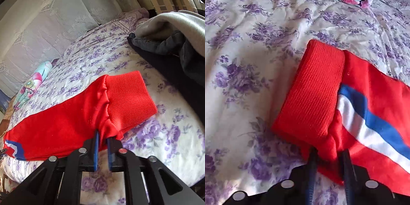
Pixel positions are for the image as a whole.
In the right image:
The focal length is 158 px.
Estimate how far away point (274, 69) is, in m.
0.159
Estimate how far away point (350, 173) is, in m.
0.090
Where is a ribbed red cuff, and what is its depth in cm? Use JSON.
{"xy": [314, 90], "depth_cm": 11.6}
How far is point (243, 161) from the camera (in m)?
0.103
